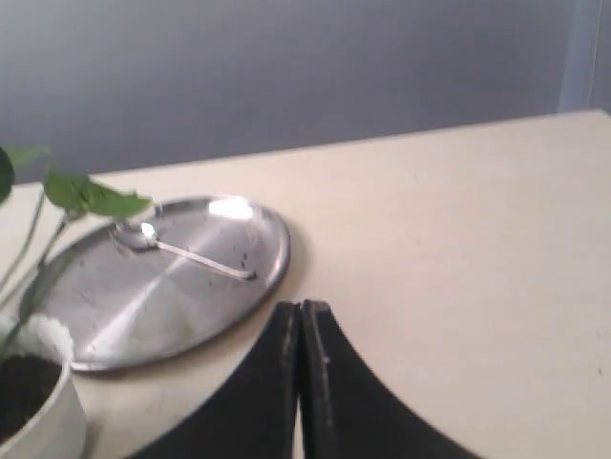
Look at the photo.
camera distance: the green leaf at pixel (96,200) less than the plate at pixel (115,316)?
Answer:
yes
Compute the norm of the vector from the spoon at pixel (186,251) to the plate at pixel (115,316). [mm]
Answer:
101 millimeters
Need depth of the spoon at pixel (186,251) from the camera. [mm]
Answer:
502 millimeters
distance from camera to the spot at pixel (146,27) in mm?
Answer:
852 millimeters
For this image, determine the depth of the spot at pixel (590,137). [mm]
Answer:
596 millimeters
